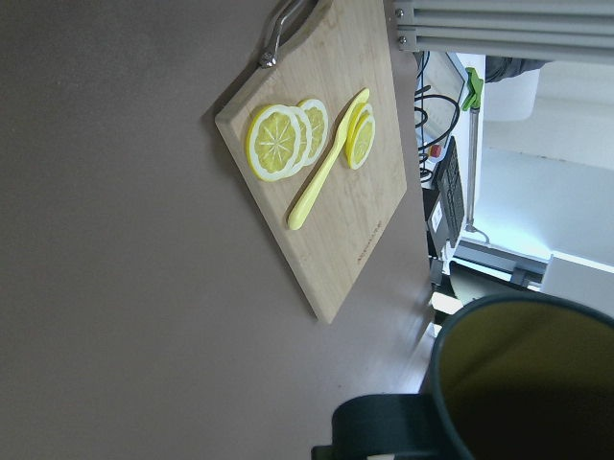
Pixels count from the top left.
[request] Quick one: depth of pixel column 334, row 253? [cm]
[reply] 50.7 cm
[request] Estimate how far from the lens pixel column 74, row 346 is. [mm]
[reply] 271 mm
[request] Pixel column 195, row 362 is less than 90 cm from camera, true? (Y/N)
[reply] Y
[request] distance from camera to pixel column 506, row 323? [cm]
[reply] 15.9 cm
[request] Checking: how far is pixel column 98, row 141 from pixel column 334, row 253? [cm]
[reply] 30.8 cm
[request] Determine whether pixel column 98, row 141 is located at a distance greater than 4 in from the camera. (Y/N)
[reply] Y
